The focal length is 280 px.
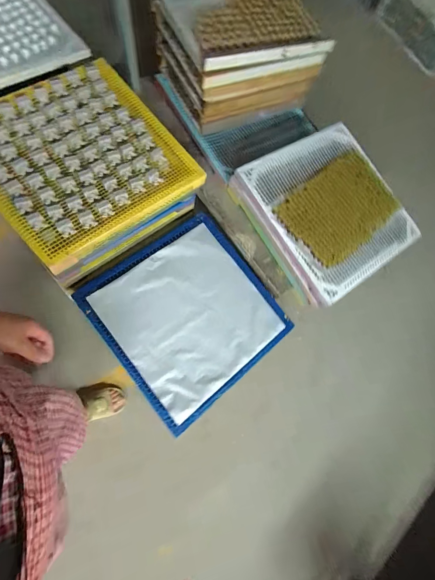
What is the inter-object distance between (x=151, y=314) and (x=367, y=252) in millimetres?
900

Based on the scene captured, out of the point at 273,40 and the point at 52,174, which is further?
the point at 273,40

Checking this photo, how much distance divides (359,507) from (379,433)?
1.152 feet

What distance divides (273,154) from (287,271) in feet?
1.536

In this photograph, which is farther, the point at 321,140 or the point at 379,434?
the point at 379,434

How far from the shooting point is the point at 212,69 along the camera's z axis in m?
0.951

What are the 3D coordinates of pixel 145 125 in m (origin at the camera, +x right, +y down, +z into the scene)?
(-0.261, -0.602, 1.009)

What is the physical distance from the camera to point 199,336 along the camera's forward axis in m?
1.033

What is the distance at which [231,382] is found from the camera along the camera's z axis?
102.6 centimetres

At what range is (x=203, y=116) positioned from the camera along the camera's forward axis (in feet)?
3.708

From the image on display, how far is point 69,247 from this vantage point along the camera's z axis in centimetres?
84.2

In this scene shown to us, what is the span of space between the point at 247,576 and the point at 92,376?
1142 mm

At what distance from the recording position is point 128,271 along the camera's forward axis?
1.040 metres

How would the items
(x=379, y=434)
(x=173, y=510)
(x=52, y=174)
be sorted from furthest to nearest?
(x=379, y=434) > (x=173, y=510) > (x=52, y=174)

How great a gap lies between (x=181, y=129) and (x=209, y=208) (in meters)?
0.444

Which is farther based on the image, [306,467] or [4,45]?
[306,467]

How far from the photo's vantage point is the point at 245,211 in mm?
1138

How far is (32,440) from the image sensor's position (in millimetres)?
296

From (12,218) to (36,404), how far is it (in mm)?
705

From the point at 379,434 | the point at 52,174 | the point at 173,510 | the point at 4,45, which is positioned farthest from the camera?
the point at 379,434

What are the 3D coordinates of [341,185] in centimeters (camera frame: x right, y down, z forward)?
(52.1, -43.6, 115.8)

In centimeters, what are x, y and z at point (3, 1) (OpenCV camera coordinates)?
(-81.1, -109.6, 105.0)

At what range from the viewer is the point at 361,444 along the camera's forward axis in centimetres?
138.7
